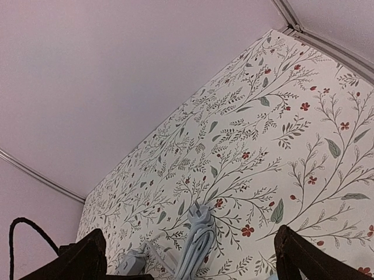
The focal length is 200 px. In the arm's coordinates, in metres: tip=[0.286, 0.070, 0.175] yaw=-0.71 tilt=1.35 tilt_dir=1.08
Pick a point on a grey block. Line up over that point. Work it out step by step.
Grey block: pixel (131, 263)
Spot straight below the gripper: (295, 260)
Offset right in the picture: about -0.301 m
Offset up in the picture: about 0.048 m
Picture right, in the arm's axes = (cos(yaw), sin(yaw)) = (cos(-0.71), sin(-0.71)) = (0.758, -0.652)
Picture up, in the arm's axes = (-sin(yaw), cos(yaw)) = (0.652, 0.758)
Move = offset right * picture right + offset up * picture up = -0.301 * (0.758, -0.652) + 0.048 * (0.652, 0.758) = (-0.197, 0.233) m
Goal = tip + move = (0.286, 0.070) + (-0.197, 0.233) = (0.089, 0.303) m
Length of the move = sqrt((-0.197)^2 + 0.233^2) = 0.305 m
Lined up before the move (within 0.02 m)? 0.305 >= 0.02, so no
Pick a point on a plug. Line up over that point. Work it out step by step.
Plug: pixel (199, 215)
Spot straight below the gripper: (295, 260)
Offset right in the picture: about -0.125 m
Offset up in the picture: about 0.107 m
Picture right, in the arm's axes = (cos(yaw), sin(yaw)) = (cos(-0.71), sin(-0.71)) = (0.758, -0.652)
Picture up, in the arm's axes = (-sin(yaw), cos(yaw)) = (0.652, 0.758)
Move = offset right * picture right + offset up * picture up = -0.125 * (0.758, -0.652) + 0.107 * (0.652, 0.758) = (-0.025, 0.163) m
Goal = tip + move = (0.286, 0.070) + (-0.025, 0.163) = (0.261, 0.233) m
Length of the move = sqrt((-0.025)^2 + 0.163^2) = 0.165 m
Lined up before the move (within 0.02 m)? 0.165 >= 0.02, so no
